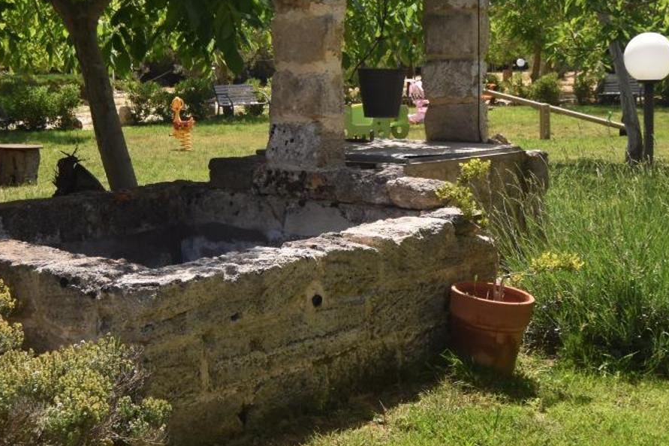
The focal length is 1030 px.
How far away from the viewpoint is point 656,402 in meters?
4.76

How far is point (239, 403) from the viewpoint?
4.23m

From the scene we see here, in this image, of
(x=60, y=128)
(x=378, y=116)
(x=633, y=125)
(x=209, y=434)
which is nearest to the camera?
(x=209, y=434)

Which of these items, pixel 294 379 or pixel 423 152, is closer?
pixel 294 379

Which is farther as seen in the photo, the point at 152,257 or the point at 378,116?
the point at 378,116

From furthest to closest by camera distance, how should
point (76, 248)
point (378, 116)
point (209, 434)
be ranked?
point (378, 116)
point (76, 248)
point (209, 434)

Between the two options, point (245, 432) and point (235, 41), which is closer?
point (245, 432)

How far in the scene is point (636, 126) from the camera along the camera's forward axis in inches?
496

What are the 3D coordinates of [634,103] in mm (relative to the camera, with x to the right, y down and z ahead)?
(3859, -1542, 13174)

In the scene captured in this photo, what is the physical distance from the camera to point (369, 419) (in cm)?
446

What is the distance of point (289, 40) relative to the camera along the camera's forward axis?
6038mm

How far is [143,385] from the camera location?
12.5 feet

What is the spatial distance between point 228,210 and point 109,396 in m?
2.87

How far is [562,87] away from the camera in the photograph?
107 ft

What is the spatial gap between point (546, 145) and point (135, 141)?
6910 mm

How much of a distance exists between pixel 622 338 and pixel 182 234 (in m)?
2.67

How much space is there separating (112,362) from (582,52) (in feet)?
36.9

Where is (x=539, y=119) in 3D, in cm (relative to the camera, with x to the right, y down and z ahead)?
(408, -207, 2043)

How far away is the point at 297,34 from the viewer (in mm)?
6007

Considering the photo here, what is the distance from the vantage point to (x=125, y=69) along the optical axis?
7359 mm

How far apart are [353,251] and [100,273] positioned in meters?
1.17

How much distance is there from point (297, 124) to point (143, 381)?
2605 mm

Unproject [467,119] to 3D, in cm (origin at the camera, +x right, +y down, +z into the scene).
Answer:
(95, -74, 731)
